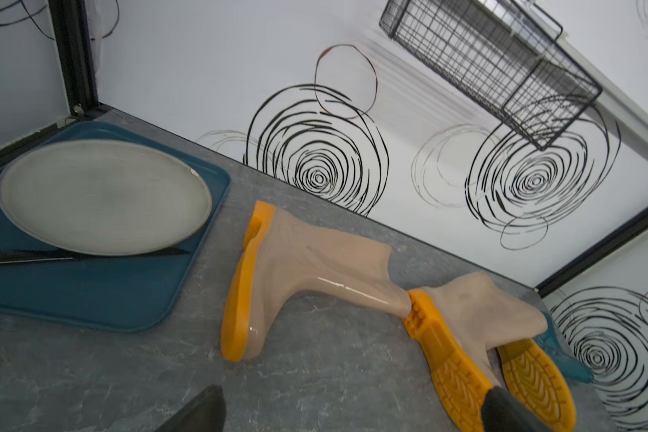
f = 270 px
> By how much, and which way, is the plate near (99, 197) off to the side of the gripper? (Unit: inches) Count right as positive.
-12.6
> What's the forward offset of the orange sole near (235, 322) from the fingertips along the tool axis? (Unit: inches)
5.6
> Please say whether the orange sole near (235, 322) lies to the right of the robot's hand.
no
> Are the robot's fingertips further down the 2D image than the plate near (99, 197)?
yes
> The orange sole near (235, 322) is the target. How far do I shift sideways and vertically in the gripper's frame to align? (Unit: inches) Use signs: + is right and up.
(-4.6, -3.9)
